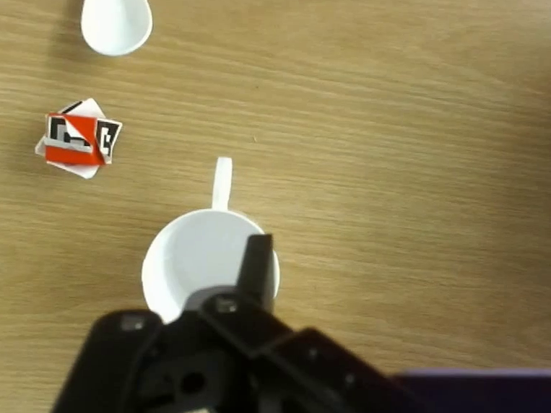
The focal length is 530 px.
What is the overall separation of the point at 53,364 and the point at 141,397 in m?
0.31

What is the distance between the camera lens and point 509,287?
36.6 cm

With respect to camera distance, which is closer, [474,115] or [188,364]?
[188,364]

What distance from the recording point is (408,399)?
7.7 centimetres

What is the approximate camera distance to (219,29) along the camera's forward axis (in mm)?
352

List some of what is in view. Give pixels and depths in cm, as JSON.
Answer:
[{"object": "white soup spoon", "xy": [114, 19], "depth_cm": 34.3}]

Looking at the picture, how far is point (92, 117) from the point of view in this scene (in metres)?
0.34

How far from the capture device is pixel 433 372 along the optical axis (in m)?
0.37

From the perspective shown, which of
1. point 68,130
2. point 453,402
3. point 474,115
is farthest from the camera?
point 474,115

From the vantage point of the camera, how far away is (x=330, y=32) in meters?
0.35

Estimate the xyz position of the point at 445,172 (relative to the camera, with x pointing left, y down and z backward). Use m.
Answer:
(-0.118, -0.023, -0.359)

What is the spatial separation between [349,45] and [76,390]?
0.31 metres

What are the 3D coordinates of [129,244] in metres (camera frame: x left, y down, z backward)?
(0.096, 0.025, -0.361)

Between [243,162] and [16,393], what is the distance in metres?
0.21

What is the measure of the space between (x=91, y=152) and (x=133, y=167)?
34 millimetres

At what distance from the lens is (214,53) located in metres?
0.35

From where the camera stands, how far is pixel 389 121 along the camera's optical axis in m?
0.36
